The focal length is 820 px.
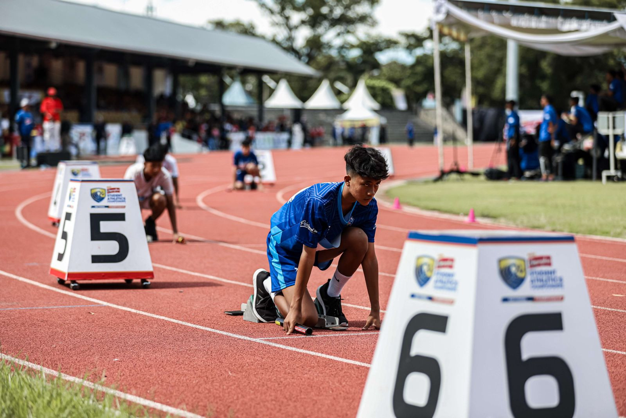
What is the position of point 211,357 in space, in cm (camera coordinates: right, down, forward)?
(-64, 94, 520)

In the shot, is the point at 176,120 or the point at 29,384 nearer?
the point at 29,384

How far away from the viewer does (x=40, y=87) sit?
127 feet

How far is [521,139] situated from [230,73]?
152 ft

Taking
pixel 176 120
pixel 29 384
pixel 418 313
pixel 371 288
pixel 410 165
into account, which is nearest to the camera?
pixel 418 313

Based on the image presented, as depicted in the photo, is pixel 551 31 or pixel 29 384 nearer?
pixel 29 384

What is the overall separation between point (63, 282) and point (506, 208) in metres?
8.89

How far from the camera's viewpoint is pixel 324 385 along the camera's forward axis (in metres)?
4.55

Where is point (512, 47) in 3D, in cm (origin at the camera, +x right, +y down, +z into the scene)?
(667, -539, 2747)

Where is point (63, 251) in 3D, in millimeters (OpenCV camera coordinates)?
(-2411, 412, 7957)

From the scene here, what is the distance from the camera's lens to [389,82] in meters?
75.2

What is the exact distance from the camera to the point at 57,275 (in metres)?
7.97

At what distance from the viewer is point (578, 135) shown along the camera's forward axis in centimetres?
2030

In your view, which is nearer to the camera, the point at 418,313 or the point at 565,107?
the point at 418,313

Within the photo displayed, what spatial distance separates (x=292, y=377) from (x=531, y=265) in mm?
1884

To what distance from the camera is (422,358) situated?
3.26 m

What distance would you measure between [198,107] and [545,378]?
61.0m

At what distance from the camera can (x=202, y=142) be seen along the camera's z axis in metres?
41.8

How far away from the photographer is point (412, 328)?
131 inches

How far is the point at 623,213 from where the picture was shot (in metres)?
13.6

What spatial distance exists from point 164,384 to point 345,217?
1.80 meters

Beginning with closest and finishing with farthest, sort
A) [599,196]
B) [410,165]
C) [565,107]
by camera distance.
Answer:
[599,196], [410,165], [565,107]

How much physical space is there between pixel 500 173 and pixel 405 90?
53.3 metres
